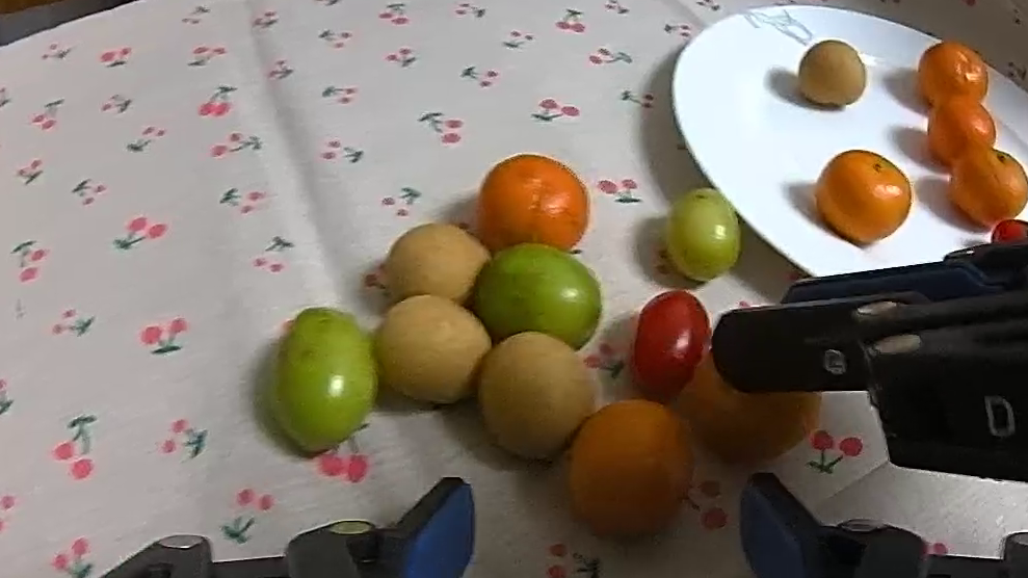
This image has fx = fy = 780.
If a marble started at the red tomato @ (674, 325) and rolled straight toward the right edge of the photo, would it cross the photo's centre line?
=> no
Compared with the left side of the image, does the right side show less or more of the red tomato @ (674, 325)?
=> more
